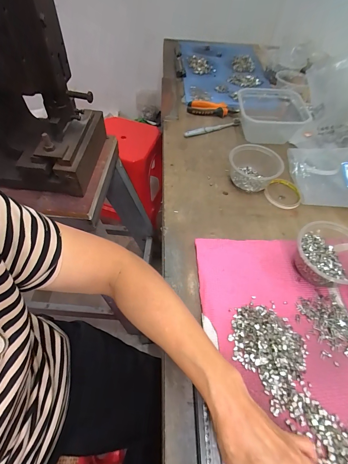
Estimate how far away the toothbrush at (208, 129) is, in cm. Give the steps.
Edge pixels: (183, 136), (240, 121)
Physical size parallel to the image plane ≈ 16.3 cm
Size in the image = √((240 − 183)² + (136 − 121)²) = 59 px
Focal length ≈ 250 px
Distance = focal length × physical size ÷ size in the image = 250 × 16.3 ÷ 59 = 69.1 cm
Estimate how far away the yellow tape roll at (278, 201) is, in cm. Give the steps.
Edge pixels: (264, 193), (300, 193)
Physical size parallel to the image plane ≈ 8.2 cm
Size in the image = 300 − 264 = 36 px
Distance = focal length × physical size ÷ size in the image = 250 × 8.2 ÷ 36 = 56.9 cm
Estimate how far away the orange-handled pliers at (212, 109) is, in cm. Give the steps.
Edge pixels: (186, 106), (239, 111)
Physical size parallel to the image plane ≈ 15.5 cm
Size in the image = √((239 − 186)² + (111 − 106)²) = 53 px
Distance = focal length × physical size ÷ size in the image = 250 × 15.5 ÷ 53 = 73.1 cm
